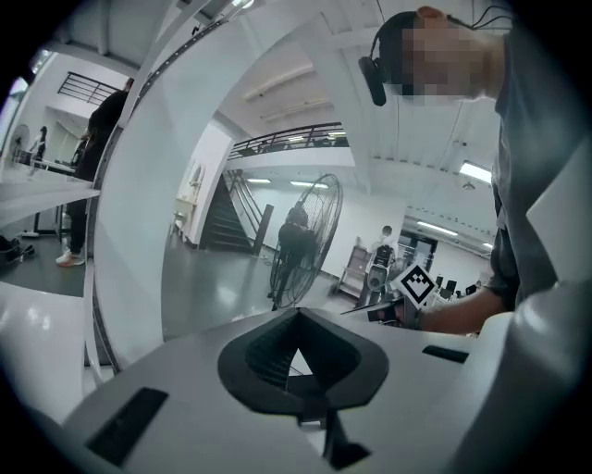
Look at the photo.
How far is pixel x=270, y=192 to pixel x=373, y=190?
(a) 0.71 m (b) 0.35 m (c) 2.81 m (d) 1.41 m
c
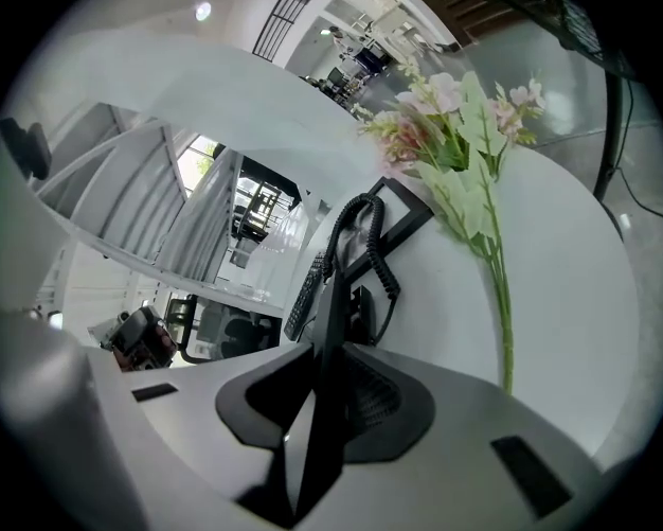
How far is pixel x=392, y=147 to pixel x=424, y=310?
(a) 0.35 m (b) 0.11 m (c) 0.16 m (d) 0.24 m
c
